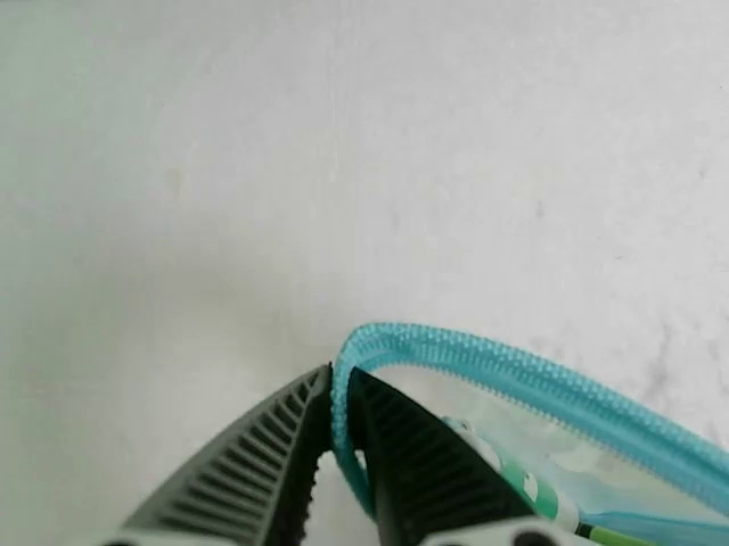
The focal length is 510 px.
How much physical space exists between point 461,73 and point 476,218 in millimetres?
89

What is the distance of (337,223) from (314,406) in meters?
0.196

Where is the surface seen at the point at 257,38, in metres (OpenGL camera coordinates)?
(-0.066, 0.148, -0.320)

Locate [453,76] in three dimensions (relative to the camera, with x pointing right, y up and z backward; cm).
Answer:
(5.3, 11.9, -30.7)

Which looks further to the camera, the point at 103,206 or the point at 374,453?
the point at 103,206

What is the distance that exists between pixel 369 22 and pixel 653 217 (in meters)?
0.202

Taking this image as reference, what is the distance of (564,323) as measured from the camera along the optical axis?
0.283 meters

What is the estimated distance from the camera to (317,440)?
108mm

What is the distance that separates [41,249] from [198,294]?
0.102 meters

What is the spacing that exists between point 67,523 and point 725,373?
370 millimetres

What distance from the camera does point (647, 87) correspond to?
0.297 m

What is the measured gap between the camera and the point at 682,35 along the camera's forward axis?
299 millimetres

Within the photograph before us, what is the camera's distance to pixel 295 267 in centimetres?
29.8

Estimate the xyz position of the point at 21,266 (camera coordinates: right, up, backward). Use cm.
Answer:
(-20.7, 0.6, -31.2)

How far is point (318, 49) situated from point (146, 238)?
0.155 metres

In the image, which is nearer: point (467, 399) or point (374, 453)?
point (374, 453)

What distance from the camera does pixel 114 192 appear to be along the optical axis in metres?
0.313

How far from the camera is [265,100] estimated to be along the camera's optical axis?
31.4 cm

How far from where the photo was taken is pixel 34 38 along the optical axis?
333mm

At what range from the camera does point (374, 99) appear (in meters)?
0.309
